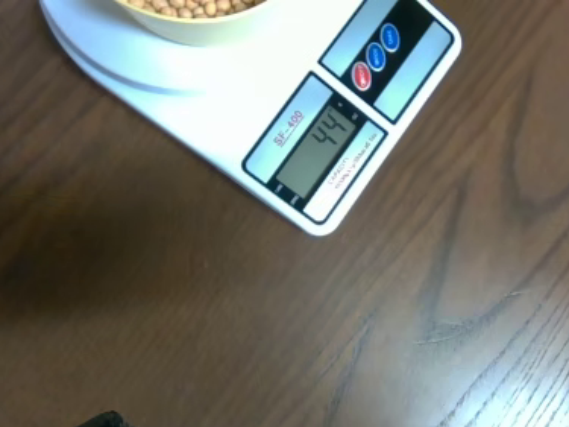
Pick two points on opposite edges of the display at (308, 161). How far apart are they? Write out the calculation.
Physical span: about 5.0 cm
Edges: (289, 187), (342, 116)
Apparent span = sqrt((342 - 289)^2 + (187 - 116)^2) = 89 px
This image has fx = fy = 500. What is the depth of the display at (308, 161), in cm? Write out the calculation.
Depth = focal length * physical span / apparent span = 500 * 5.0 / 89 = 28.1 cm
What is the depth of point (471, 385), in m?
0.30
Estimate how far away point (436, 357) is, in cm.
29.7
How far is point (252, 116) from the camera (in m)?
0.27
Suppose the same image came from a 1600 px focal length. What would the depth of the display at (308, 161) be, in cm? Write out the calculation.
Depth = focal length * physical span / apparent span = 1600 * 5.0 / 89 = 89.9 cm
